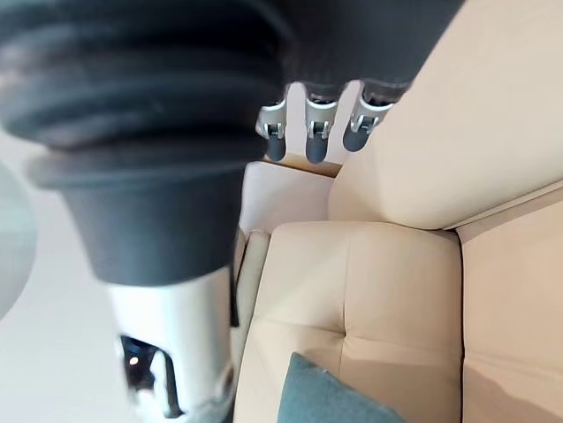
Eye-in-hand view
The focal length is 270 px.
| pixel (237, 126) camera distance (millimetres) | 68 |
| viewer distance to pixel (131, 305) (millimetres) | 82 |
| pixel (209, 278) depth estimate (millimetres) | 80 |
| real distance pixel (169, 206) to pixel (21, 34) (millimetres) | 43 |
| estimated 3D distance, pixel (237, 126) to pixel (381, 90) (millimetres) | 55 |
